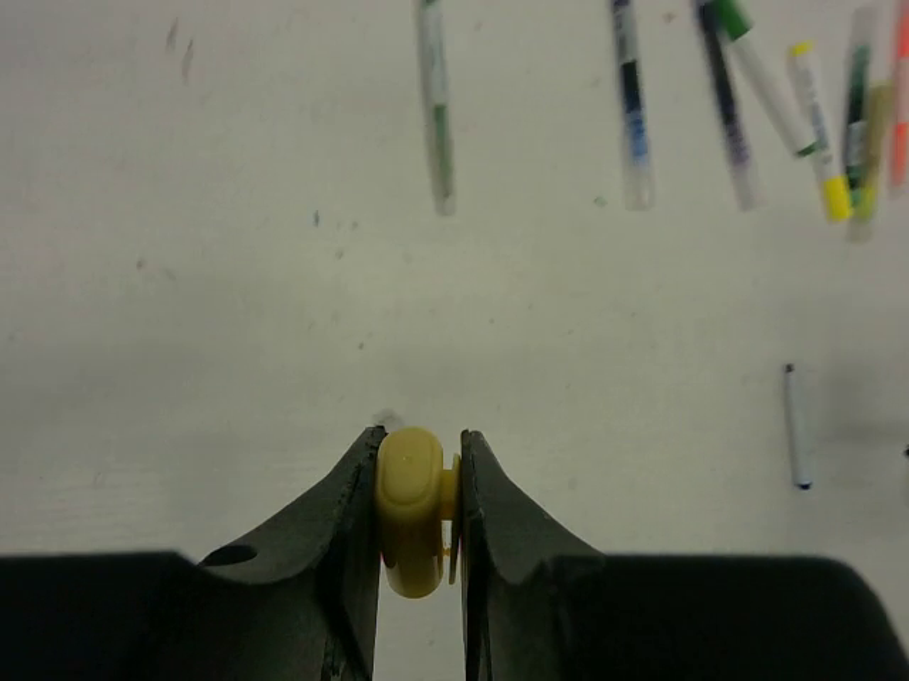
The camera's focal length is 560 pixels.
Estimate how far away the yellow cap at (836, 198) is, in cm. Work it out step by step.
Physical size ~ 3.1 cm
Opposite edges: (833, 177), (841, 220)
Size in the image = sqrt((841 - 833)**2 + (220 - 177)**2) = 44 px
Distance from the camera = focal length * physical size / size in the image = 560 * 3.1 / 44 = 39.5 cm
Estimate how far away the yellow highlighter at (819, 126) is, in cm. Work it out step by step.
Physical size ~ 12.1 cm
Opposite edges: (799, 45), (842, 218)
Size in the image = sqrt((842 - 799)**2 + (218 - 45)**2) = 178 px
Distance from the camera = focal length * physical size / size in the image = 560 * 12.1 / 178 = 38.1 cm
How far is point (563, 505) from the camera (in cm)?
31.6
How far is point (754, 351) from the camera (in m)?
0.37
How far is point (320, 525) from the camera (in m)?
0.08
